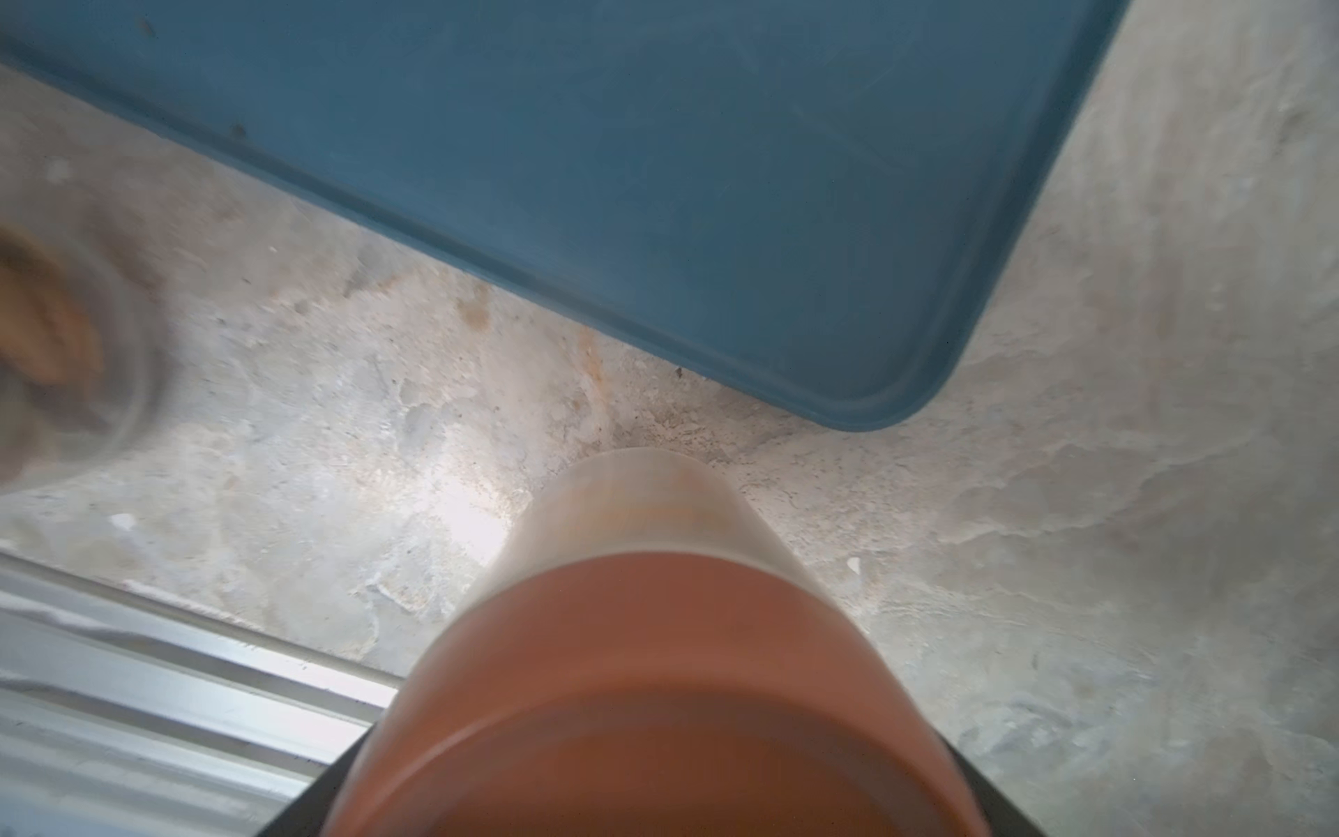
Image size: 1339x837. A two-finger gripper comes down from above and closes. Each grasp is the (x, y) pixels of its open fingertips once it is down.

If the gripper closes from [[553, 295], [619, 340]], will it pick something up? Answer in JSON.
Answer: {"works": false, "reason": "too_narrow"}

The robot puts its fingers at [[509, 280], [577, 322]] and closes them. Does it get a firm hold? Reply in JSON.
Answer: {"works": false, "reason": "too_narrow"}

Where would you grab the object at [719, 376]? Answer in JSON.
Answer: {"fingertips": [[573, 356], [600, 278]]}

